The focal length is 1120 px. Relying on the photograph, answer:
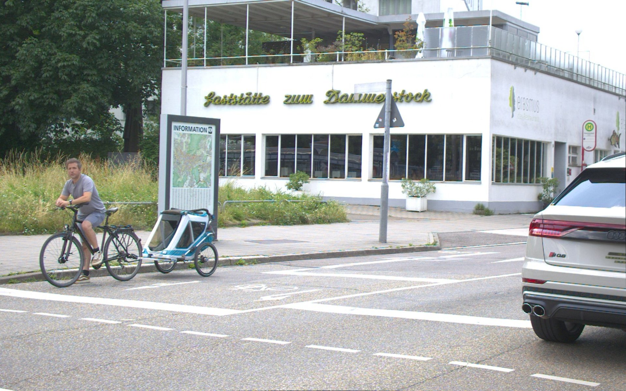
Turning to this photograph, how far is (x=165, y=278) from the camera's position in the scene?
1591 cm

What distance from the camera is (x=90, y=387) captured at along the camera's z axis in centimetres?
775

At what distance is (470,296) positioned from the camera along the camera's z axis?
1356 cm

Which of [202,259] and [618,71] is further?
[618,71]

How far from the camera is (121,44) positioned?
139ft

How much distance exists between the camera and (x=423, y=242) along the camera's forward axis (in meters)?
23.9

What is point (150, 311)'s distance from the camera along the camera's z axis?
39.2ft

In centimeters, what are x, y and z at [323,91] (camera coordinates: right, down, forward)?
(45, -343, 3834)

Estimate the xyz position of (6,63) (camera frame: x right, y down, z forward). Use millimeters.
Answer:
(-11754, -4897, 43095)

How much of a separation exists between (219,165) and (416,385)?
13.9 m

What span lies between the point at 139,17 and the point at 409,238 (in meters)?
20.1

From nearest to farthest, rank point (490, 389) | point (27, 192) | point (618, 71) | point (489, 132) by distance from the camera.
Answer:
point (490, 389) < point (27, 192) < point (489, 132) < point (618, 71)

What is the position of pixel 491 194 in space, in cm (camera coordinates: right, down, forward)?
(568, 7, 3522)

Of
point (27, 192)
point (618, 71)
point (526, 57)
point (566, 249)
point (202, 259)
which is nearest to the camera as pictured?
point (566, 249)

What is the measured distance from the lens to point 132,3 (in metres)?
41.5

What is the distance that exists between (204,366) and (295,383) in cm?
94

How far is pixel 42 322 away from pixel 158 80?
32268 mm

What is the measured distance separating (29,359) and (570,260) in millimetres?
4254

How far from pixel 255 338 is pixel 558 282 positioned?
9.81ft

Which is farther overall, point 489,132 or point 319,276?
point 489,132

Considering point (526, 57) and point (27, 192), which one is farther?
point (526, 57)

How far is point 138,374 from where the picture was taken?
8.29 metres

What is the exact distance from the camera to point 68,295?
1377cm
